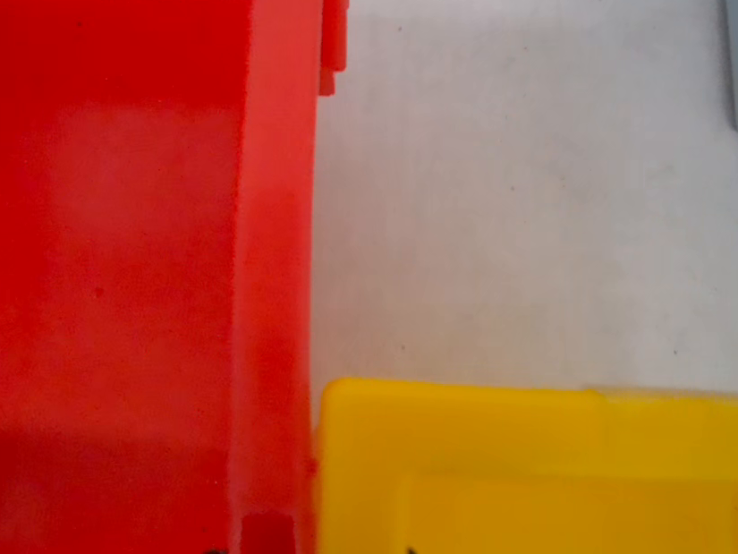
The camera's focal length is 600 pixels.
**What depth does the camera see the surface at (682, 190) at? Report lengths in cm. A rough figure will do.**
21 centimetres

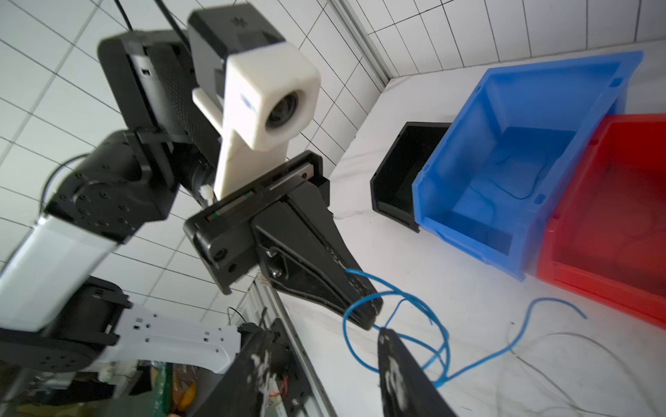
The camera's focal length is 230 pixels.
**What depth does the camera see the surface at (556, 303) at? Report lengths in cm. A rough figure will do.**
28 centimetres

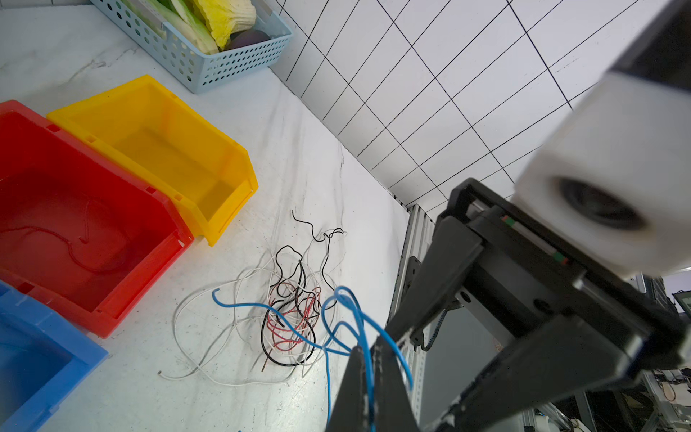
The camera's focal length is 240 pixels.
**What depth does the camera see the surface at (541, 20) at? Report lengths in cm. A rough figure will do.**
45 centimetres

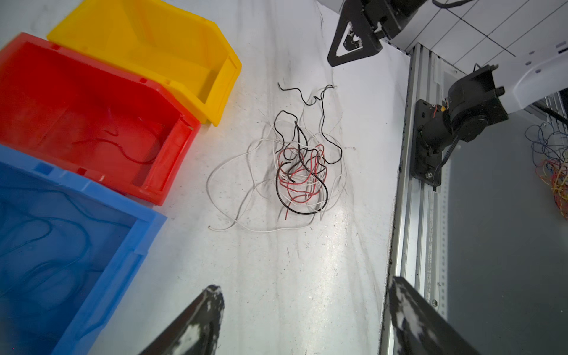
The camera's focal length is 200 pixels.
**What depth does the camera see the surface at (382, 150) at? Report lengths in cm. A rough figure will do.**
40 centimetres

